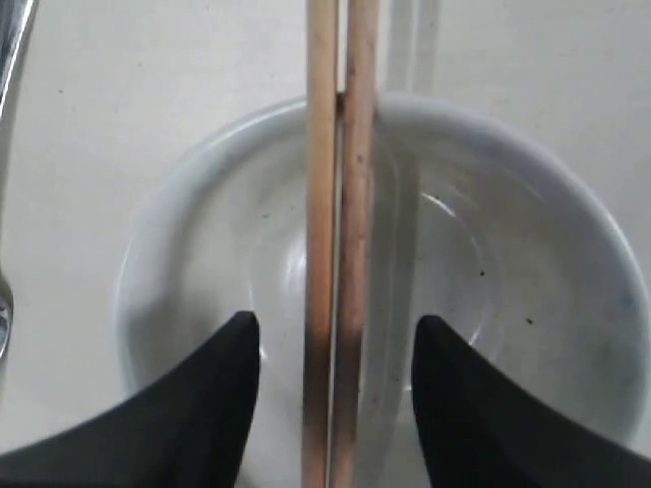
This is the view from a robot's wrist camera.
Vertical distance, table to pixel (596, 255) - 5 cm.
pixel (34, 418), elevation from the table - 0 cm.
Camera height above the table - 16 cm.
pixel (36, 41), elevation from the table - 0 cm.
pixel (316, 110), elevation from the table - 6 cm.
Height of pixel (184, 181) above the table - 5 cm.
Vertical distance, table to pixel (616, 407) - 5 cm.
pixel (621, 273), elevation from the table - 5 cm.
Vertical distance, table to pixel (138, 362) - 5 cm.
